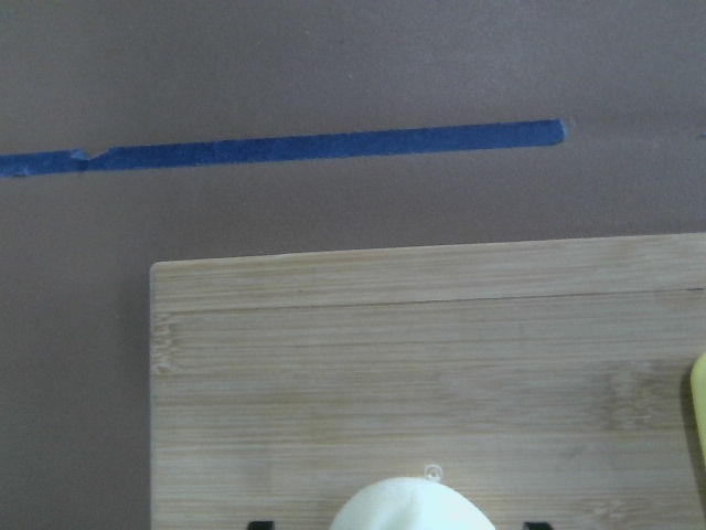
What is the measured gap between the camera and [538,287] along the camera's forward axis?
0.591 ft

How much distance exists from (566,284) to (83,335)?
0.191 m

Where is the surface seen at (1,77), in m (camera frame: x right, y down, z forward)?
(-0.157, -0.083, 0.226)

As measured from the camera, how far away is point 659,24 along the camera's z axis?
20.0 cm

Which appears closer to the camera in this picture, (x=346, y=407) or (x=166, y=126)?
(x=346, y=407)

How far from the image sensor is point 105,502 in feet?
0.673

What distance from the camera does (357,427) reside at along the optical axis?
182 mm

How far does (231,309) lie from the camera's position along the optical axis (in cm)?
19.0

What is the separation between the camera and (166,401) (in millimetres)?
189

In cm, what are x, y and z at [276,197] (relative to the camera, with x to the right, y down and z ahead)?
(-3.2, -2.7, 20.9)

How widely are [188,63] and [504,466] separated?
202 mm

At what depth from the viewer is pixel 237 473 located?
185 millimetres

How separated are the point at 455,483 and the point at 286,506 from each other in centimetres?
6.0

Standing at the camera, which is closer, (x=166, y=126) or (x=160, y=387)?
(x=160, y=387)

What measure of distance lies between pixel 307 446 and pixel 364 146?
118 millimetres

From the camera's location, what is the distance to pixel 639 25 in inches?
7.91

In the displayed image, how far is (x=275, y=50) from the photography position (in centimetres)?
21.4

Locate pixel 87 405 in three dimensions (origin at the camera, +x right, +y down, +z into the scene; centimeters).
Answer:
(-11.0, 5.8, 20.9)

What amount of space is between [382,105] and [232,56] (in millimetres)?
68

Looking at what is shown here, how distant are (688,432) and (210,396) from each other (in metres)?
0.166

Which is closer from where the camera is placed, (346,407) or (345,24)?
(346,407)
